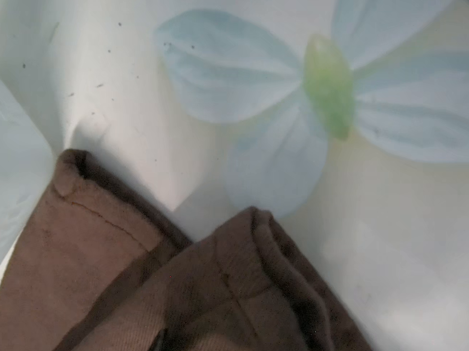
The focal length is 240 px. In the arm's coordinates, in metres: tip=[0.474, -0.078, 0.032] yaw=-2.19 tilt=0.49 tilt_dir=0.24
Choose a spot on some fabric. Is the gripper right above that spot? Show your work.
Fabric: at (108, 278)
Where the gripper would land: (205, 339)
Error right in the image ≈ -0.054 m
Error up in the image ≈ 0.011 m
Image right, in the arm's axes = (cos(yaw), sin(yaw)) = (cos(-2.19), sin(-2.19)) = (-0.580, -0.814)
Image up, in the arm's axes = (-sin(yaw), cos(yaw)) = (0.814, -0.580)
Move = error right × image right + error up × image up = -0.054 × (-0.580, -0.814) + 0.011 × (0.814, -0.580) = (0.040, 0.038) m
Target = tip + move = (0.474, -0.078) + (0.040, 0.038) = (0.514, -0.040) m
Length of the move = √(0.040² + 0.038²) = 0.055 m
Lined up (within 0.02 m)? 0.055 ≥ 0.02, so no
